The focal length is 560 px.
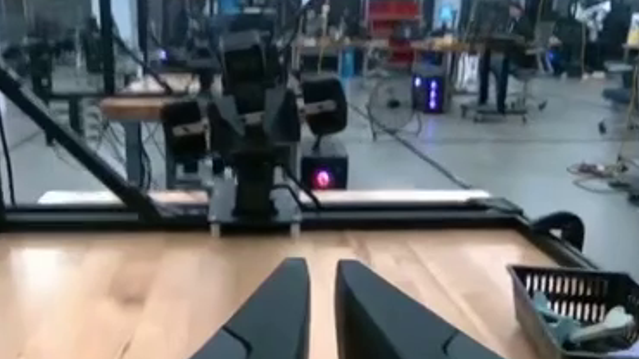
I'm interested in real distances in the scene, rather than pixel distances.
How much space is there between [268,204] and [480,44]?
480.3cm

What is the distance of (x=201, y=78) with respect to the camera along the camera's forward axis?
233.7 cm

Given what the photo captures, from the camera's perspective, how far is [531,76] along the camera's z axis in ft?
17.980

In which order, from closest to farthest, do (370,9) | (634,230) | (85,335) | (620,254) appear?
(85,335)
(620,254)
(634,230)
(370,9)

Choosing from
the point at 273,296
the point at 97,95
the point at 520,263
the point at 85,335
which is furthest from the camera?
the point at 97,95

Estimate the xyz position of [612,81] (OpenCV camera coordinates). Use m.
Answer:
(2.768, -0.924, 5.563)

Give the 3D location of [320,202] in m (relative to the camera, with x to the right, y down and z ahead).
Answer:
(-0.001, 0.035, 0.839)

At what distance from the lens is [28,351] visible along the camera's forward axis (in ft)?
1.512

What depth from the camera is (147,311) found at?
21.18 inches

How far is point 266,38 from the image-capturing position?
1.934 ft

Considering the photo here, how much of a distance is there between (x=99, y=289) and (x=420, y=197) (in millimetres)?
518

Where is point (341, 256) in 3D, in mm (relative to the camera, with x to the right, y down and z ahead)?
(25, 95, 695)

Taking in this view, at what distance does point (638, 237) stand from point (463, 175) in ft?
3.741

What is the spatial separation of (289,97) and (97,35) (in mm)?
2126

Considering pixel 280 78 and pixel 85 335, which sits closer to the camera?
pixel 85 335

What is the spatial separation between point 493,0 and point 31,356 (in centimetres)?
524.1

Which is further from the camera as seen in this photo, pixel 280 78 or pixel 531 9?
pixel 531 9

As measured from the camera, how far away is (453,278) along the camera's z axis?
0.647 meters

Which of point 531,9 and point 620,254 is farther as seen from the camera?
point 531,9

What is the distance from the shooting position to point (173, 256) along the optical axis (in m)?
0.673

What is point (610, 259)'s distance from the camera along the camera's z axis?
2998 millimetres

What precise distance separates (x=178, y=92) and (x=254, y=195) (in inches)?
58.97

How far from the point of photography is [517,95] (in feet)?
18.880
